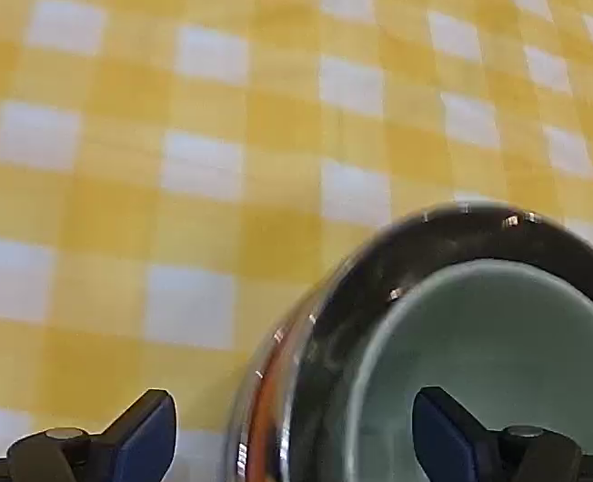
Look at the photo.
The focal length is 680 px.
Work out how much farther pixel [360, 137] lies from the camera than pixel [585, 301] does. (Unit: cm) 12.8
If you measured from the camera, how much farther would pixel [295, 121] be than pixel [370, 304]? (Unit: cm) 14.3
what is distance of pixel [483, 185] to the camera
(Unit: cm) 30.4
Quick one: depth of the tabletop at [18, 17]? (Unit: cm) 25.1
I'm wondering how far pixel [537, 444] is from the tabletop at [18, 17]. (Unit: cm) 24.8
From the camera's point of view, is pixel [537, 444] or pixel [236, 273] farther away? pixel [236, 273]
distance pixel [295, 121] and pixel [236, 273]
(Unit: cm) 7.5
